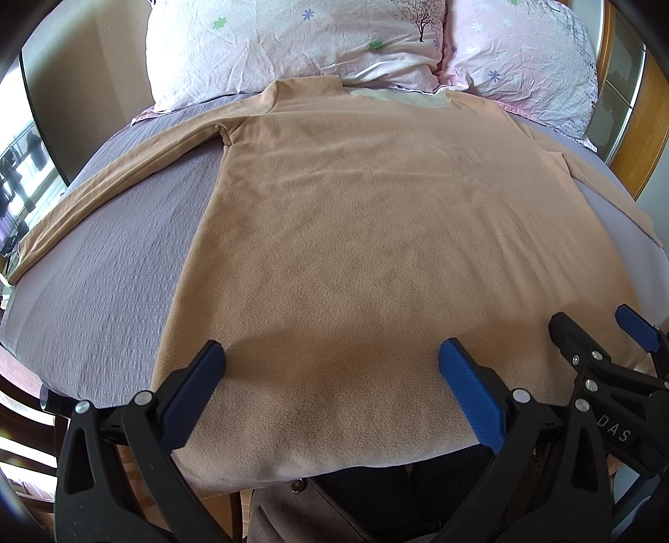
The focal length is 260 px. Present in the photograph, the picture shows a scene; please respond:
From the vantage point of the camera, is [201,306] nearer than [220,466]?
No

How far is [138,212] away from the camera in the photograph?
0.567 ft

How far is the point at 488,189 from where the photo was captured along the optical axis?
187mm

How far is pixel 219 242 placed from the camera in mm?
146

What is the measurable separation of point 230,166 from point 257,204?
2.37 inches

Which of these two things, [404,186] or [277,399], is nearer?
[277,399]

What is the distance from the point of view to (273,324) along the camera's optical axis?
12.1 centimetres

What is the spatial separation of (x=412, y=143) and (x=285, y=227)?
6.28 inches

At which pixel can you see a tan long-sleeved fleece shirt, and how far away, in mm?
(356, 234), 154 mm

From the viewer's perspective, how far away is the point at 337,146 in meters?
0.207

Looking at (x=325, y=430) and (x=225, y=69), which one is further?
(x=225, y=69)

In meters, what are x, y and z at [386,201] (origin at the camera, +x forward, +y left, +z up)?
(0.172, -0.036, 0.054)

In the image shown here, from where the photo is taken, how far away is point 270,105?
0.270m

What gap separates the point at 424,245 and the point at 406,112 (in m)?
0.225

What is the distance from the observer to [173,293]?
0.435 feet

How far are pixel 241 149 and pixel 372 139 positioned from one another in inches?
4.80

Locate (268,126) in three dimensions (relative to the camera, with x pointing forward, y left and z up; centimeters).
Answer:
(22.1, 6.7, 15.3)

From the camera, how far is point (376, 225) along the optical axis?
0.521ft

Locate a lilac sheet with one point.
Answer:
(96, 293)
